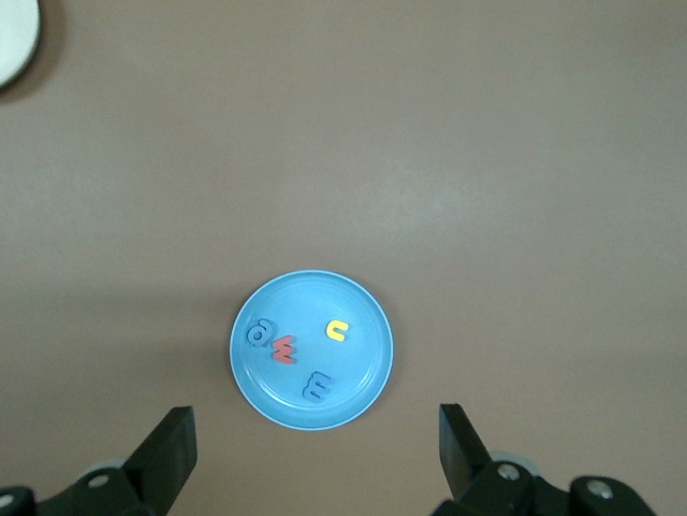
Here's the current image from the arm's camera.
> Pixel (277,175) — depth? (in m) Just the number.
0.516
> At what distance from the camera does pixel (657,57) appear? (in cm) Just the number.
52.4
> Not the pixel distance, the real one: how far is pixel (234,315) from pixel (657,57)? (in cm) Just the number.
62.8
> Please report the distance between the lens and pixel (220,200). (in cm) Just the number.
51.5
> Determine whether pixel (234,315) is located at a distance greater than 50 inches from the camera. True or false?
false
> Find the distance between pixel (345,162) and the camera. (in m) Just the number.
0.519
